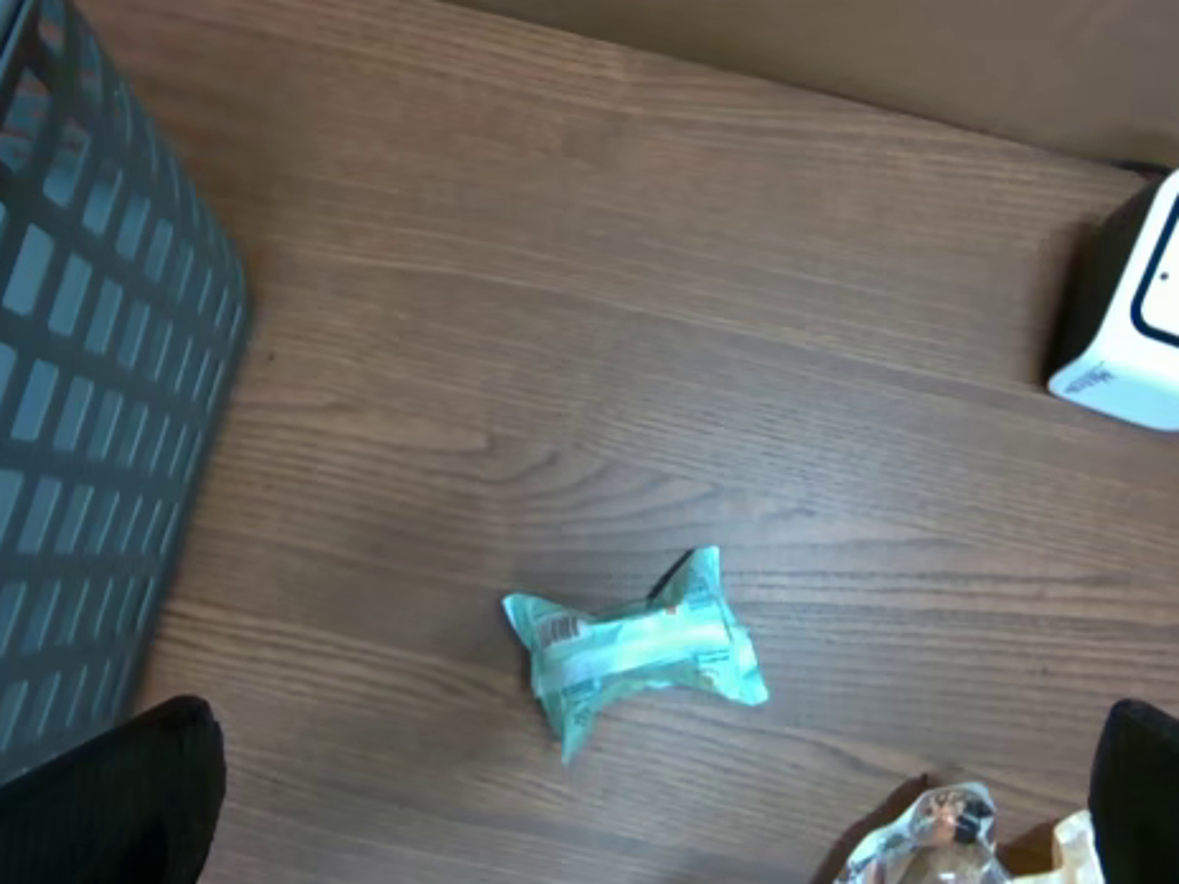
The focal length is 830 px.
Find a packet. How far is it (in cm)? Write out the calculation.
Position in the image: (669, 641)
Endpoints: (532, 681), (733, 618)
Span in the image = √((733 - 532)² + (681 - 618)²) = 211 px
Physical span ≈ 10.5 cm
Depth = focal length · physical span / span in the image = 830 · 10.5 / 211 = 41.3 cm
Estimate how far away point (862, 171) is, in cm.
50.1
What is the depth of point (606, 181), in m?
0.49
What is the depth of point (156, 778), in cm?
8.2
